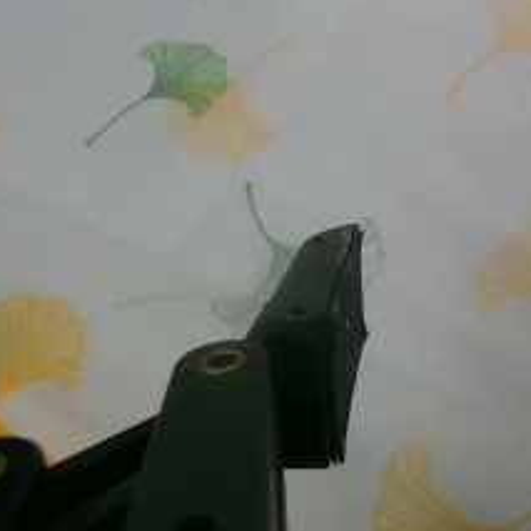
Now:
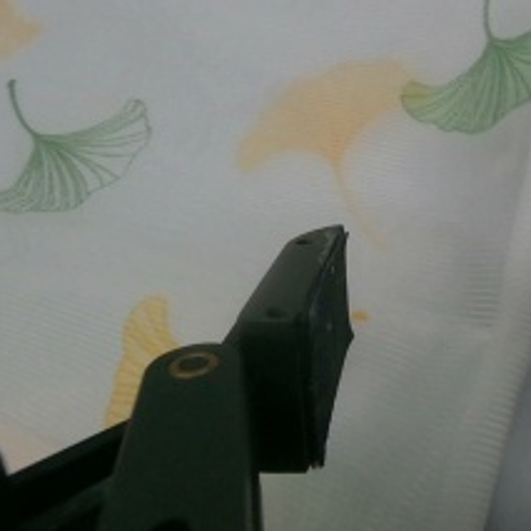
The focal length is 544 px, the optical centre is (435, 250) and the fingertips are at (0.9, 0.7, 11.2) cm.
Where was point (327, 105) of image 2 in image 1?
out of view
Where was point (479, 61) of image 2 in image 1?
out of view
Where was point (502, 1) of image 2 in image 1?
out of view
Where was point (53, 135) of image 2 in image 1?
[290, 246]
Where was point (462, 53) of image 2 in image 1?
out of view
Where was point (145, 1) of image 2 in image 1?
[376, 118]
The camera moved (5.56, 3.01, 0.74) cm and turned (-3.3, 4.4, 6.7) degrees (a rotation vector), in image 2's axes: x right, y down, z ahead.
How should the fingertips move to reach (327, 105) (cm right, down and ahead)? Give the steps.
Same point in image 1: out of view, so can't triangulate
Estimated depth: about 15.3 cm
Right of the camera = (x - centre x) * depth / focal length = (327 - 435) * 15.3 / 544 = -3.0 cm
Down from the camera = (y - centre y) * depth / focal length = (105 - 250) * 15.3 / 544 = -4.1 cm
From the fingertips = (right, down, depth) - fingertips = (-3.0, -4.1, 15.3) - (0.9, 0.7, 11.2) = (-3.9, -4.8, 4.1) cm
Would the fingertips close on that exact spot? no
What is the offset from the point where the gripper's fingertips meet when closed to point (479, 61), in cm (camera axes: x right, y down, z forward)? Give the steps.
Same point in image 1: out of view, so can't triangulate
Estimated depth: about 14.9 cm
Right of the camera = (x - centre x) * depth / focal length = (479 - 435) * 14.9 / 544 = 1.2 cm
Down from the camera = (y - centre y) * depth / focal length = (61 - 250) * 14.9 / 544 = -5.2 cm
From the fingertips = (right, down, depth) - fingertips = (1.2, -5.2, 14.9) - (0.9, 0.7, 11.2) = (0.3, -5.9, 3.7) cm
Would the fingertips close on that exact spot? no
